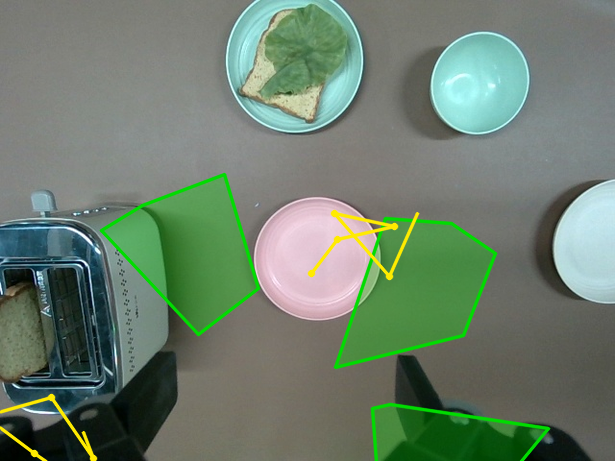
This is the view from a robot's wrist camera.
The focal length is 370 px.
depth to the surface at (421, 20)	54.2 centimeters
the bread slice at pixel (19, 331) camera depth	42.8 centimeters
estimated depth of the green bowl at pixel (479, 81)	54.2 centimeters
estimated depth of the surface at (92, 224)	45.0 centimeters
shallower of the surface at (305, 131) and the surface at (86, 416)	The surface at (86, 416)
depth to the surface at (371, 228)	57.8 centimeters
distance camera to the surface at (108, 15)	54.9 centimeters
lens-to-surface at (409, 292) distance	61.3 centimeters
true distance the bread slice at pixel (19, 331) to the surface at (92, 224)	14.6 centimeters
